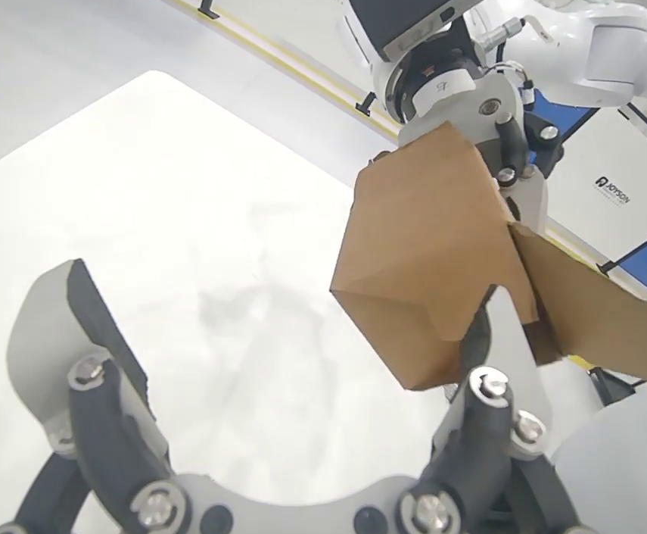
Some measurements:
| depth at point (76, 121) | 42.4 centimeters |
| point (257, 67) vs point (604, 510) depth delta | 209.0 centimeters |
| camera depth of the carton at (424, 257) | 14.8 centimeters |
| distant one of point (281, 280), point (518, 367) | point (281, 280) |
